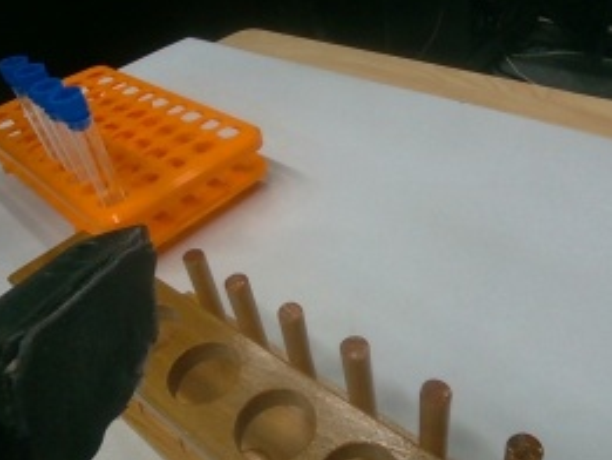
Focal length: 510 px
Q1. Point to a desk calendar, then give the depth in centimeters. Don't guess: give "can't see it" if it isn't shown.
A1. can't see it

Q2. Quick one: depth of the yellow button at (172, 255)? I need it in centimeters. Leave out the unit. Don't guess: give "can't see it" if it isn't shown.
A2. can't see it

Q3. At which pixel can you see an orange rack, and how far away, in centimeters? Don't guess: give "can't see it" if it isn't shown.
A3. (167, 134), 38.4 centimetres

